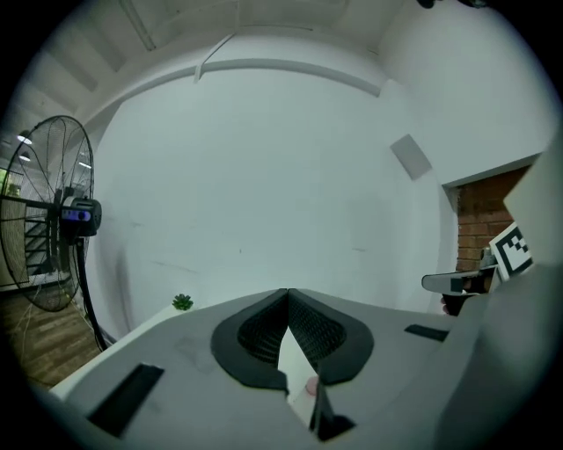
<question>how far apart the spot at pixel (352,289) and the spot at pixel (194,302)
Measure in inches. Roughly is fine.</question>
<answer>26 inches</answer>
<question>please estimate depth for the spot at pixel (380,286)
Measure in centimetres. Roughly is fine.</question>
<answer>49 centimetres</answer>
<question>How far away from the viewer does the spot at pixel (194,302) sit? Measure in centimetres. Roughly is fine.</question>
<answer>44 centimetres</answer>
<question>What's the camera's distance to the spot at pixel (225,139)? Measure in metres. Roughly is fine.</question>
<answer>0.49 metres</answer>
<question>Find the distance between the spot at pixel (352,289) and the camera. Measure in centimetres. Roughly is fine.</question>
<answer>49 centimetres</answer>
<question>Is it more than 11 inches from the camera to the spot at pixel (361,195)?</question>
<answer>yes</answer>
